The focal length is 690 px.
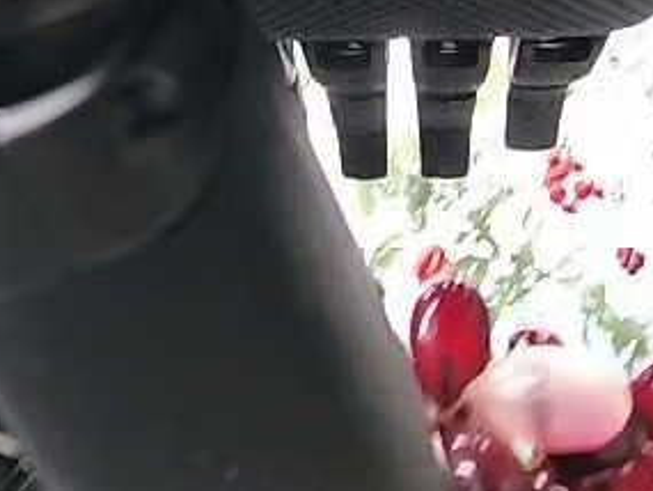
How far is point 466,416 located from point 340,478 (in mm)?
65

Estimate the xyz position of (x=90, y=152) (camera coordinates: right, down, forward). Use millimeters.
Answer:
(-19, -7, 55)

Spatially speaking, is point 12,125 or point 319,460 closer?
point 12,125

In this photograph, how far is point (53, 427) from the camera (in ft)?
0.225

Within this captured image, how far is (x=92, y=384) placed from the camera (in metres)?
0.065

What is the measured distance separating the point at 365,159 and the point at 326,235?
0.095 meters

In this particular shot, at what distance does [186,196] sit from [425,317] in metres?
0.111

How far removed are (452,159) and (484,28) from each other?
6.7 cm

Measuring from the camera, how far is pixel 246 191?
63mm

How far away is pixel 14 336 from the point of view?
63 mm

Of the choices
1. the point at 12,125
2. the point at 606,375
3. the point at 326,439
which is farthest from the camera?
the point at 606,375

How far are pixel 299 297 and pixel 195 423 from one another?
0.053 ft

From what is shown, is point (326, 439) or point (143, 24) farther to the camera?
point (326, 439)

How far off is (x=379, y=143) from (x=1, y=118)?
0.112 m

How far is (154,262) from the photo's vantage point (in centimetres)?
6.1

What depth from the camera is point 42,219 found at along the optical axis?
57 mm

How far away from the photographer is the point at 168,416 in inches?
2.66

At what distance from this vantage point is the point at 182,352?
0.065 meters

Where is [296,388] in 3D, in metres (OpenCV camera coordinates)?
(-0.003, 0.015, 0.072)

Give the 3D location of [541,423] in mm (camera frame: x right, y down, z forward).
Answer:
(44, 36, 139)

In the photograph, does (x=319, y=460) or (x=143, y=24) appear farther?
(x=319, y=460)

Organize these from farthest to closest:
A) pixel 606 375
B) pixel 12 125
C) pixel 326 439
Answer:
pixel 606 375
pixel 326 439
pixel 12 125

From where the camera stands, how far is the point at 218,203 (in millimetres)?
62
